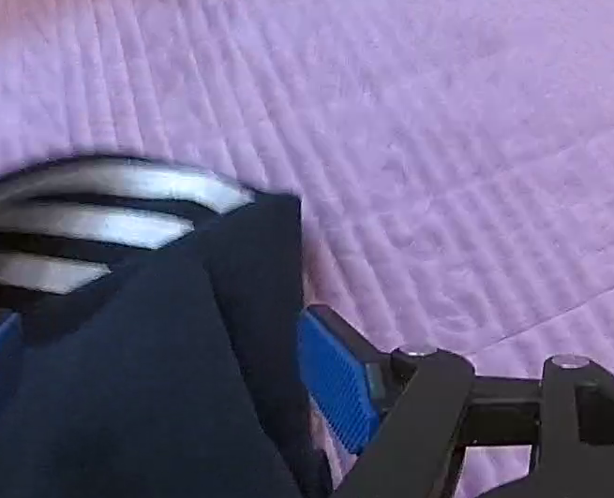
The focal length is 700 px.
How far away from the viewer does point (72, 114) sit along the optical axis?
1.089 ft

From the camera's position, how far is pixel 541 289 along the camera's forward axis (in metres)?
0.254

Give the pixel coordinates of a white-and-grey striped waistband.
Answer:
(80, 220)

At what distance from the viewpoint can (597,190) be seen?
0.280 meters

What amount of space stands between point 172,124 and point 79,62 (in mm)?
85

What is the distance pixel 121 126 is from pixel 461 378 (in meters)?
0.262

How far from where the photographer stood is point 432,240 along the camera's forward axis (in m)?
0.272

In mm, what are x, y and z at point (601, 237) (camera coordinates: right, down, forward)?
(120, -1, 266)

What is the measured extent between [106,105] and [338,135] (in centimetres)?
11.9

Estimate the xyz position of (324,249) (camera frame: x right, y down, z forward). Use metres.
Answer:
(0.007, 0.000, 0.272)

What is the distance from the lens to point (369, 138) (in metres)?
0.309

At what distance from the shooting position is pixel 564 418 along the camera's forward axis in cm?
8.4

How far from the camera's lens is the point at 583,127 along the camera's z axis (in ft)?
0.994

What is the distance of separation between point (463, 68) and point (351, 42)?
0.061 metres

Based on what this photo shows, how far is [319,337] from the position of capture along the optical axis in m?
0.126
